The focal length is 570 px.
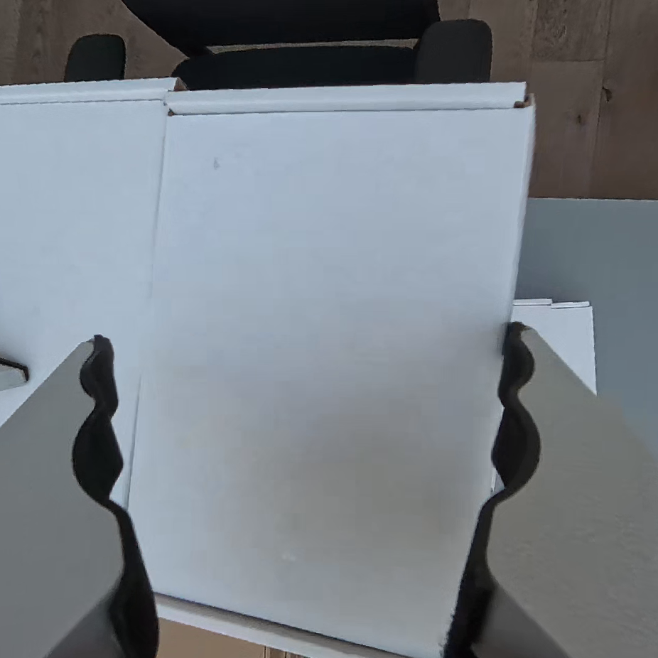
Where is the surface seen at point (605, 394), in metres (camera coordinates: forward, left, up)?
(0.690, -0.329, -0.084)

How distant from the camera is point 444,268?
0.506 ft

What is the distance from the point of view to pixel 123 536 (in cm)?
7.5

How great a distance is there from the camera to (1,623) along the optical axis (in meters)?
0.06

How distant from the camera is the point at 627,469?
8.8 cm

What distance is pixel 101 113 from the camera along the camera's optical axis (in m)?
0.19

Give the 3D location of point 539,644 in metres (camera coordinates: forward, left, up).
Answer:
(0.063, -0.024, -0.036)

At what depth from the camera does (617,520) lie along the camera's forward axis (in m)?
0.08

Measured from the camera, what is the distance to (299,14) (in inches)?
35.62

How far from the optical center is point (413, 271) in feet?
0.51

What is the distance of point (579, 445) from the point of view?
0.09 m
